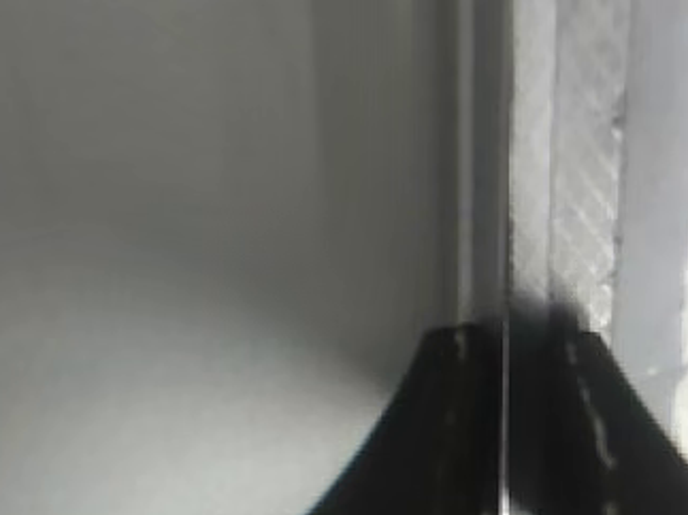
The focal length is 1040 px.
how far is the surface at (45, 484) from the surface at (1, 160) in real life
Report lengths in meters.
0.037m.
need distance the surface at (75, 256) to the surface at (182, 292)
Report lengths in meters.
0.012m.
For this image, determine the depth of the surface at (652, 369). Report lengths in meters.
0.135m.
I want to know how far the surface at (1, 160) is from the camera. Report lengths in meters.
0.104m.
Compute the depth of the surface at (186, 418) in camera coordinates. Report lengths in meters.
0.122m.
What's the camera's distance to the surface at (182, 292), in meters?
0.116m.
